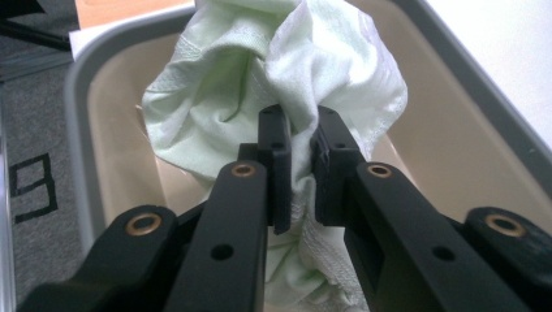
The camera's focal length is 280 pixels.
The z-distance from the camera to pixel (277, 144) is 85 millimetres.
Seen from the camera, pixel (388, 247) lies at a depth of 61 millimetres.
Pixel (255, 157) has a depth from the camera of 90 millimetres.
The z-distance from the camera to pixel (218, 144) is 117 millimetres.
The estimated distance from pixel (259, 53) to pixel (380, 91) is 52 millimetres.
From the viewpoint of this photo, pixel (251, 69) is 109 millimetres away.
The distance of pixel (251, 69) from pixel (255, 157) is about 39 millimetres.
